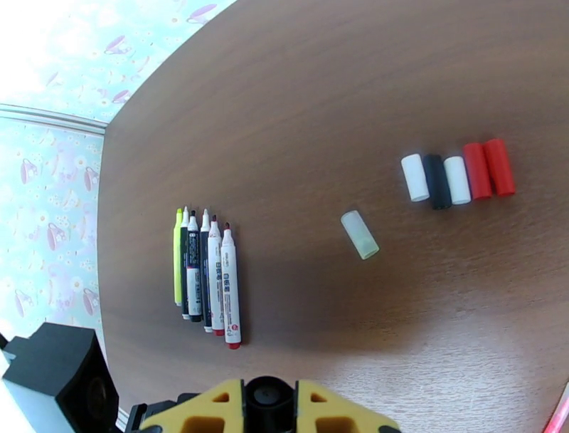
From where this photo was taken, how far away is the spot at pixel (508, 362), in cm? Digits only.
14.9
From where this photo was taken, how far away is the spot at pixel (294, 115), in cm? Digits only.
27.9
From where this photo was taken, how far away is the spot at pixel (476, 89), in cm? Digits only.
17.0
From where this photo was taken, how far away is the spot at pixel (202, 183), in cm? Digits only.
36.0
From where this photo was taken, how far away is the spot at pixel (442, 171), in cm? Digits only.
18.2
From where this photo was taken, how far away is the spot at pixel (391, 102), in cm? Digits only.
21.7
